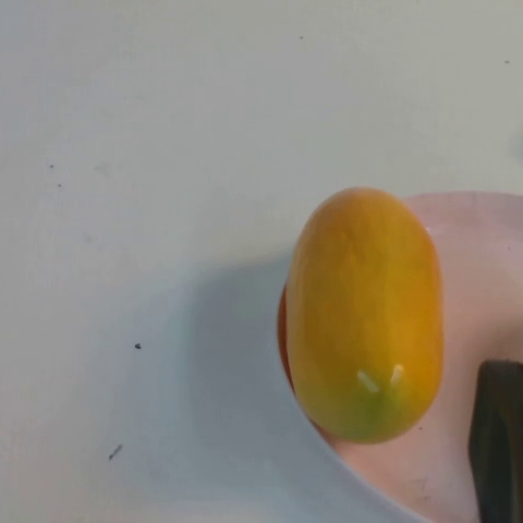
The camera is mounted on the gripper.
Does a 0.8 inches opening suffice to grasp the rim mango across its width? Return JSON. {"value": false}
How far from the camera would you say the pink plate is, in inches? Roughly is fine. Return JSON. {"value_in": 12}
